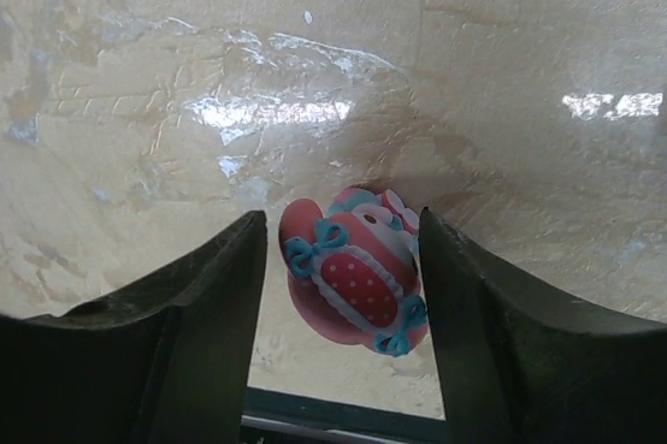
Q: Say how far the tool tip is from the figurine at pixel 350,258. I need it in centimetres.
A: 2.0 cm
